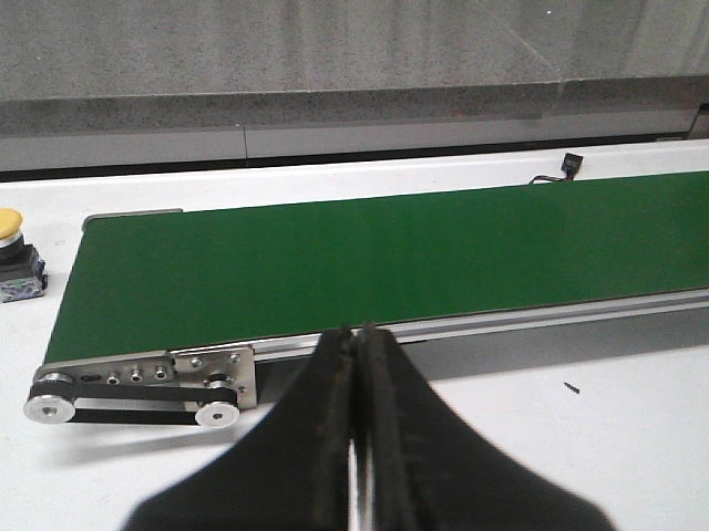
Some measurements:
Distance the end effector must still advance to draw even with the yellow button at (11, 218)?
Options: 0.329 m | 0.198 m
0.329 m

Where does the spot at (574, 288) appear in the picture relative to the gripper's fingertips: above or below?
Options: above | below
above

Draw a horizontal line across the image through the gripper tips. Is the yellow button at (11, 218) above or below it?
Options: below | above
above

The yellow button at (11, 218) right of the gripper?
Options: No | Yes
No

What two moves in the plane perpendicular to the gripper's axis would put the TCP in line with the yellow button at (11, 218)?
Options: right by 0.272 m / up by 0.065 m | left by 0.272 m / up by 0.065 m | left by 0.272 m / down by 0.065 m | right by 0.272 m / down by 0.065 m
left by 0.272 m / down by 0.065 m

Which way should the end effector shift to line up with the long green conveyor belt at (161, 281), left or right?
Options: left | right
left

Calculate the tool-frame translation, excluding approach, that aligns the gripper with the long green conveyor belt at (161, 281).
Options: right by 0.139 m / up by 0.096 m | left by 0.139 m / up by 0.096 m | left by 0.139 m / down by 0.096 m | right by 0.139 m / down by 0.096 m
left by 0.139 m / down by 0.096 m

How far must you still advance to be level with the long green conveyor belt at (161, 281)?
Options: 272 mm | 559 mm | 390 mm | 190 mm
272 mm

